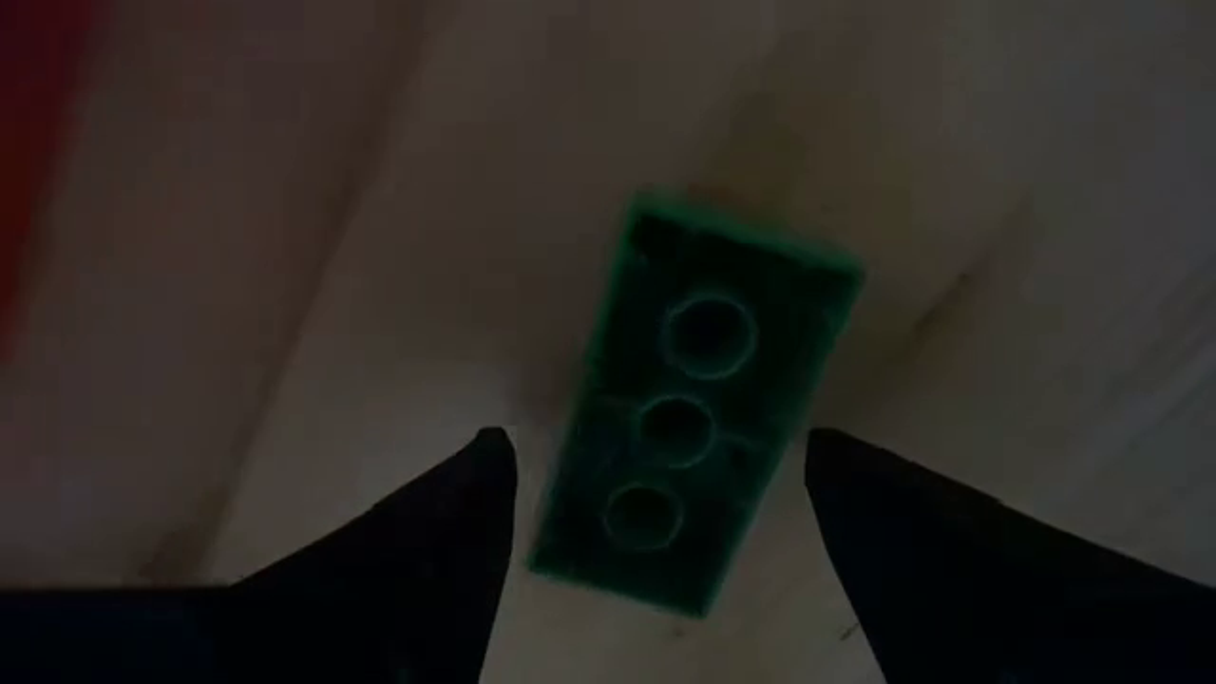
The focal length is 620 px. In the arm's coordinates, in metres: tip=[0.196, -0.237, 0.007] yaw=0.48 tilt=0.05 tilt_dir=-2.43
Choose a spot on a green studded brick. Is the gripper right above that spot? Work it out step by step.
Green studded brick: pixel (694, 428)
Spot straight below the gripper: (667, 433)
Error right in the picture ≈ 0.005 m
Error up in the picture ≈ 0.002 m
Picture right, in the arm's axes = (cos(yaw), sin(yaw)) = (cos(0.48), sin(0.48)) = (0.887, 0.462)
Picture up, in the arm's axes = (-sin(yaw), cos(yaw)) = (-0.462, 0.887)
Move = error right × picture right + error up × picture up = 0.005 × (0.887, 0.462) + 0.002 × (-0.462, 0.887) = (0.004, 0.004) m
Target = tip + move = (0.196, -0.237) + (0.004, 0.004) = (0.200, -0.233) m
Distance to move = √(0.004² + 0.004²) = 0.006 m
Lined up (within 0.02 m)? 0.006 < 0.02, so yes
